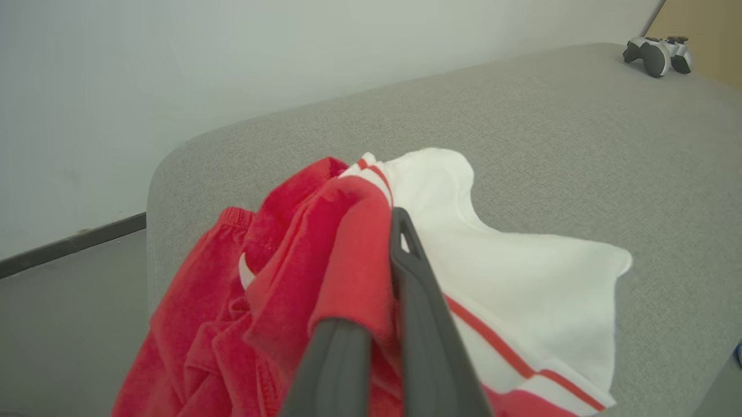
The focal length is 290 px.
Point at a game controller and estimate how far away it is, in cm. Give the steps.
Location: (663, 52)
Endpoints: (657, 38), (658, 77)
Size in the image = sqrt((658 - 657)**2 + (77 - 38)**2) = 39 px
True size ~ 6.6 cm
Depth = focal length * true size / size in the image = 290 * 6.6 / 39 = 49.1 cm
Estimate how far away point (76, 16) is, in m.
0.40
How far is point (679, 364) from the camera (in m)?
0.21
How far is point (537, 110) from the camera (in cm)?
39.5
